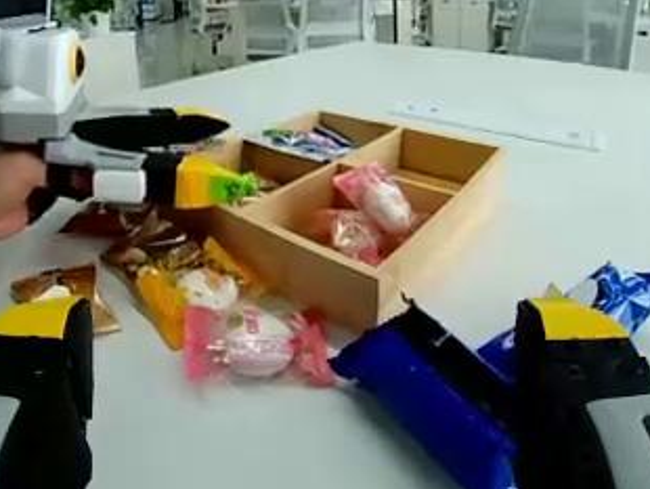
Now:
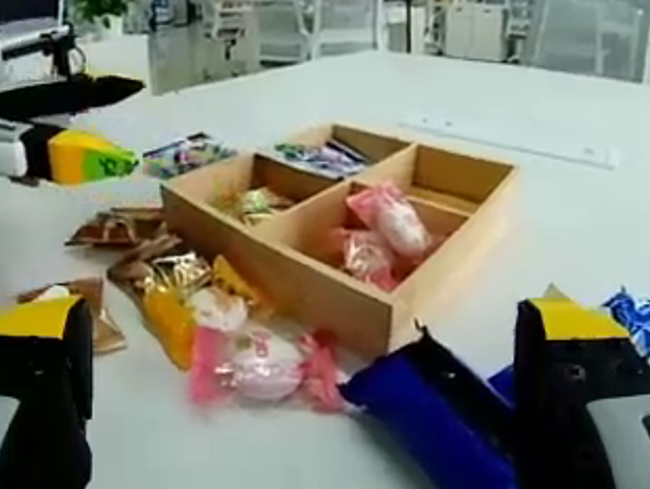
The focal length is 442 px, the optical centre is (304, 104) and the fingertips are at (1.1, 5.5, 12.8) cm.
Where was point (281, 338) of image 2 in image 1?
[272, 315]
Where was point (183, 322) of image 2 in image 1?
[175, 302]
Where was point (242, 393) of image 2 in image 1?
[234, 369]
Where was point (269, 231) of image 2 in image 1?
[258, 213]
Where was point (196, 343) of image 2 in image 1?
[187, 322]
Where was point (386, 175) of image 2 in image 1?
[372, 157]
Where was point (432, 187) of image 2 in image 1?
[418, 170]
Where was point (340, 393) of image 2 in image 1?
[331, 367]
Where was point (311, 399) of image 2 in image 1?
[302, 375]
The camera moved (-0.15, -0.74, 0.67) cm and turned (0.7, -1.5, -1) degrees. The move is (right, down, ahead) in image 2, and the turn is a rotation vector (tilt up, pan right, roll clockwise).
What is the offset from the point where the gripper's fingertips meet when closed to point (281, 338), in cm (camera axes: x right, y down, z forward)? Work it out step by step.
Same point in image 1: (272, 315)
Lens distortion: too large to triangulate
Estimated depth: about 21.7 cm
Right of the camera: about -1.3 cm
Down from the camera: about 12.8 cm
Offset = (right, down, depth) - fingertips = (-1.3, 12.8, 21.7) - (1.1, 5.5, 12.8) = (-2.4, 7.3, 8.9) cm
Between the fingers? no
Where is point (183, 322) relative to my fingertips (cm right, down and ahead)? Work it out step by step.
Same point in image 1: (175, 302)
Lens distortion: too large to triangulate
Estimated depth: about 21.3 cm
Right of the camera: about -6.6 cm
Down from the camera: about 11.8 cm
Offset = (right, down, depth) - fingertips = (-6.6, 11.8, 21.3) - (1.1, 5.5, 12.8) = (-7.7, 6.3, 8.5) cm
Between the fingers? no
